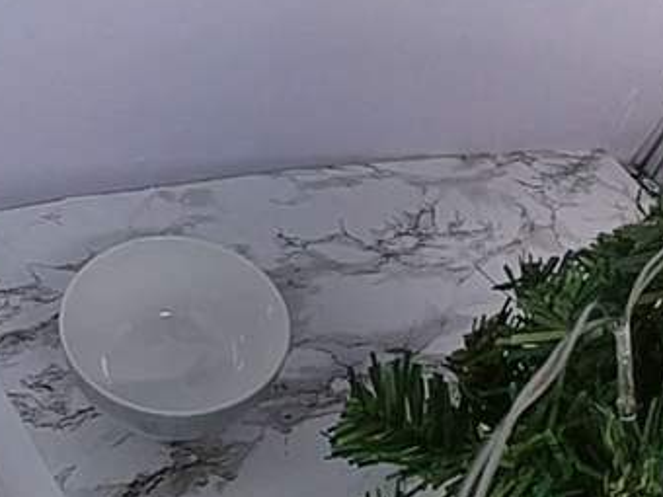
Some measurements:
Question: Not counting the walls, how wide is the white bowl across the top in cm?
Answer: 11.1cm.

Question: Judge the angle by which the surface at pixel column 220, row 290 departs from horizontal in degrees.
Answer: 54 degrees.

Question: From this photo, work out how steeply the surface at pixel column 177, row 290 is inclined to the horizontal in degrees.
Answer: 52 degrees.

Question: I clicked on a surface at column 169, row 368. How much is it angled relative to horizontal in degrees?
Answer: 14 degrees.

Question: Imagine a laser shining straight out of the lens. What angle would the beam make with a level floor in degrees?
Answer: 41 degrees.

